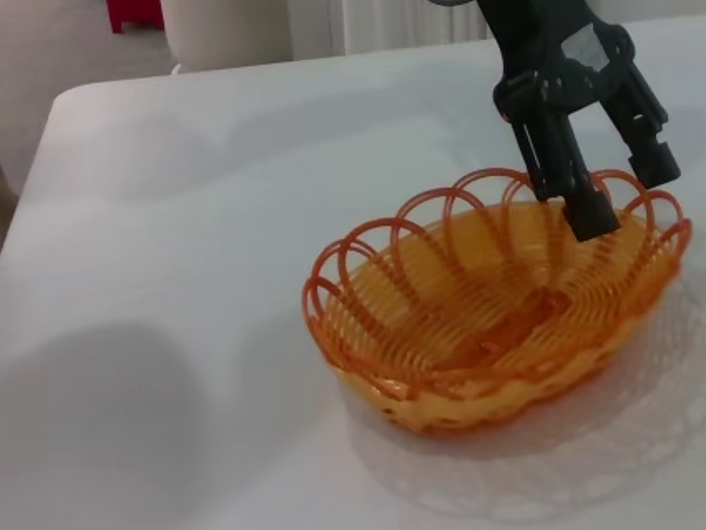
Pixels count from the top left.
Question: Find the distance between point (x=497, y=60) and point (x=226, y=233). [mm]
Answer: I'd say 283mm.

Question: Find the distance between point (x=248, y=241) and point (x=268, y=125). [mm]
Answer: I'd say 152mm.

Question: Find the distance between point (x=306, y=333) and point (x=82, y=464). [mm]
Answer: I'd say 109mm.

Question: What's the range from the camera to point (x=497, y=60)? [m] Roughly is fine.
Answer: Somewhere near 0.71m.

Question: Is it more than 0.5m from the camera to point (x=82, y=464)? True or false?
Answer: false

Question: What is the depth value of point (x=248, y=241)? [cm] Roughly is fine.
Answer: Close to 51cm.

